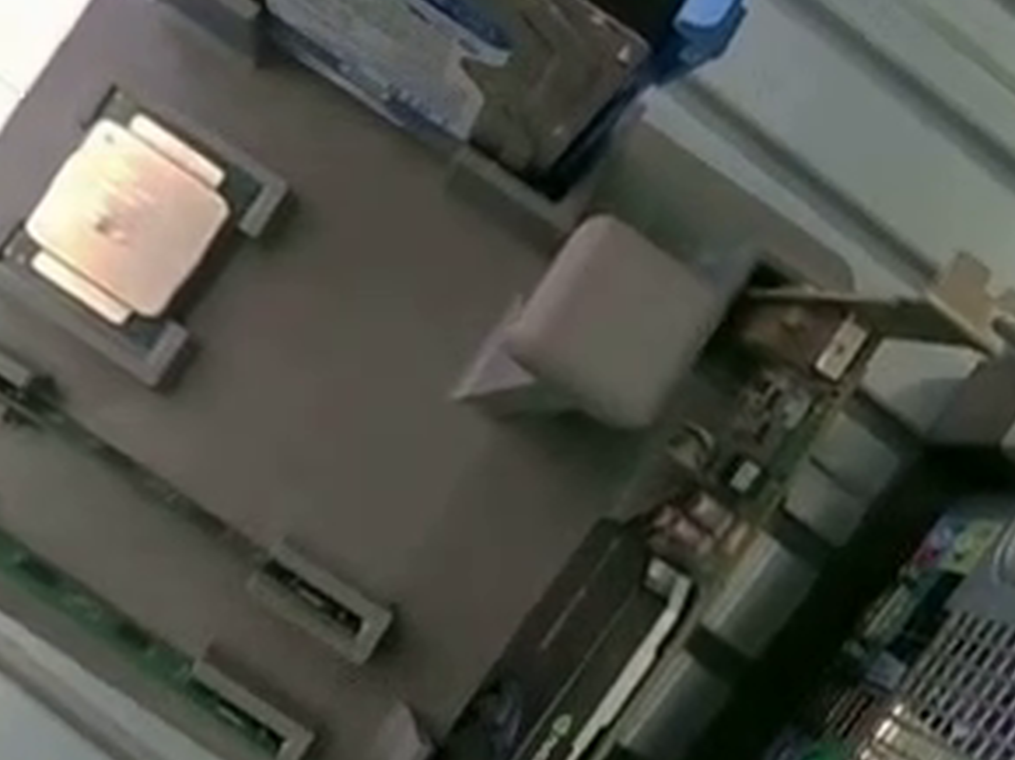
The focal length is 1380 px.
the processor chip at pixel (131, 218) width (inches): 1.7
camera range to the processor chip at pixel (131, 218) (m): 0.359
